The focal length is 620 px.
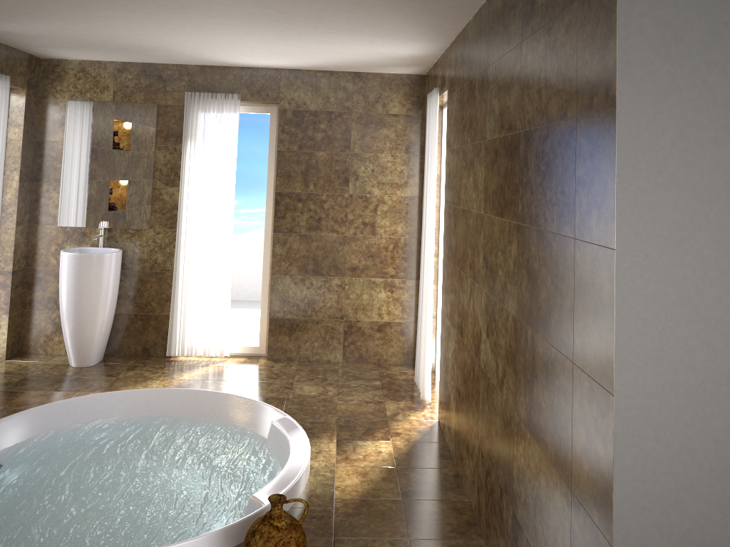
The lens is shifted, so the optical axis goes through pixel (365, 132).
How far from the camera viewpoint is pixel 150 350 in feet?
17.0

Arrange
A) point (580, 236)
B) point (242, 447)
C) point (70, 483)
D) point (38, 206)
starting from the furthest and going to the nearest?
1. point (38, 206)
2. point (242, 447)
3. point (70, 483)
4. point (580, 236)

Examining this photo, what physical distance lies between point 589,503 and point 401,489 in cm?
177

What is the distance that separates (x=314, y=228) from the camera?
17.4 ft

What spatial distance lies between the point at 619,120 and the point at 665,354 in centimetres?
59

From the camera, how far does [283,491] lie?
2.67 meters

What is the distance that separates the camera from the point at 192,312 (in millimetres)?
5205

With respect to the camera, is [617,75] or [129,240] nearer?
[617,75]

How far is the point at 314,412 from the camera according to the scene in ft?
12.4

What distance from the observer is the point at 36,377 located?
15.0 feet

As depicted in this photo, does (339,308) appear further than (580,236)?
Yes

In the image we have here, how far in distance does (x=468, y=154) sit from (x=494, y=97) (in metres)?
0.63

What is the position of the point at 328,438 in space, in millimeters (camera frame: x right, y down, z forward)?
(-200, 1707, 3429)

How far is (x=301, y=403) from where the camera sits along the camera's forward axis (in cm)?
394

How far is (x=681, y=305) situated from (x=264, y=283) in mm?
4261

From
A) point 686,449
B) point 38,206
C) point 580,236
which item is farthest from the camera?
point 38,206

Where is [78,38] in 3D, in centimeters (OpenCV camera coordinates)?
(-207, -67, 445)

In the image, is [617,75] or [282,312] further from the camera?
[282,312]

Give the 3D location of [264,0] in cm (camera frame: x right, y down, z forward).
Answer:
(-53, -70, 327)

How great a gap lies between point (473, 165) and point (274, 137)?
258 centimetres

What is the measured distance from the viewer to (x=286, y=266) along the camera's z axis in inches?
208

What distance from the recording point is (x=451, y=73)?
407 cm

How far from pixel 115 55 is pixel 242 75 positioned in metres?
1.03
